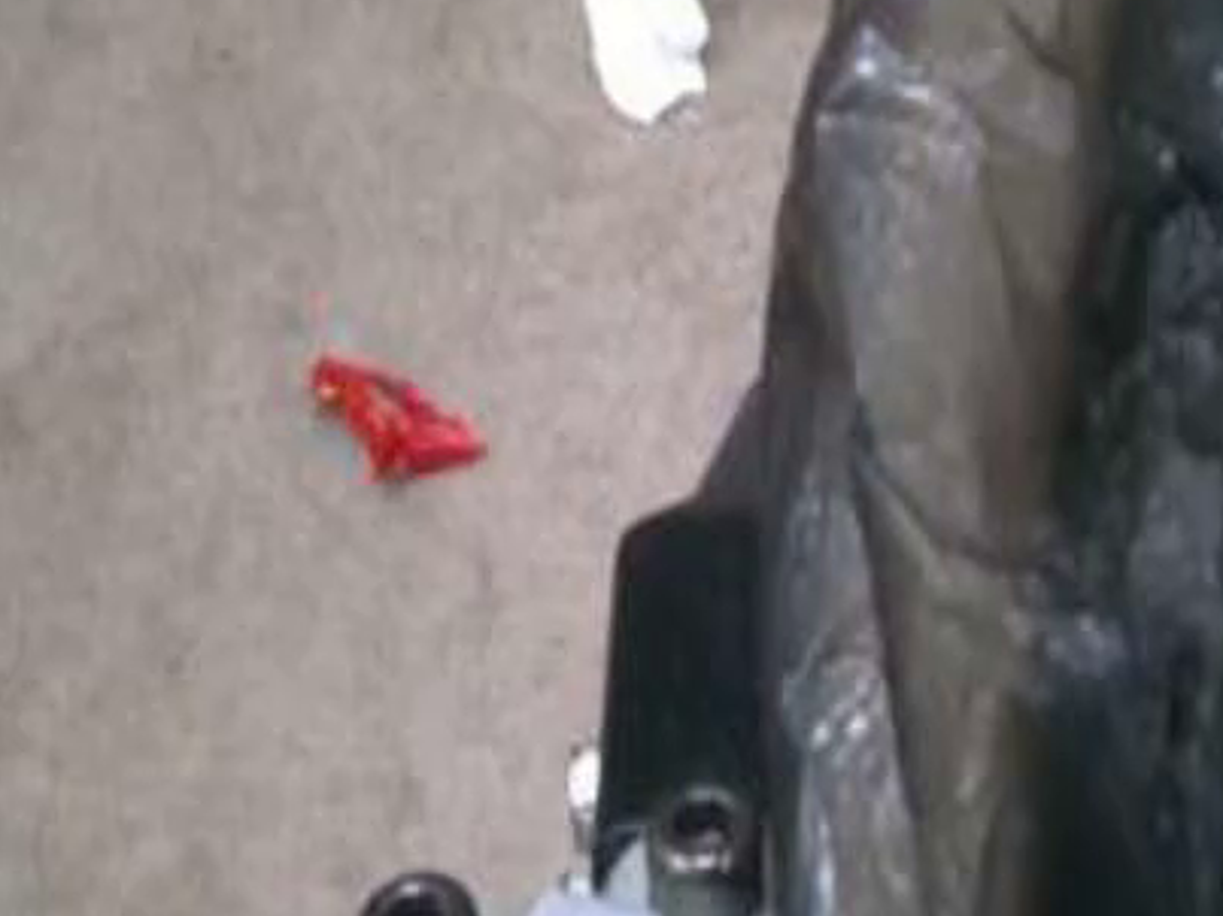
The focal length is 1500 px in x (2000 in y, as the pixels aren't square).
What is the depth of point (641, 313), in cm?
73.0
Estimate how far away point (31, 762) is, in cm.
60.5
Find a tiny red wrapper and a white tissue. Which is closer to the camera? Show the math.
Tiny red wrapper: at (396, 417), depth ≈ 68.9 cm
White tissue: at (663, 7), depth ≈ 80.7 cm
Compare the depths: 68.9 < 80.7
Closer to the camera: tiny red wrapper
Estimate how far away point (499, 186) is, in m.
0.77
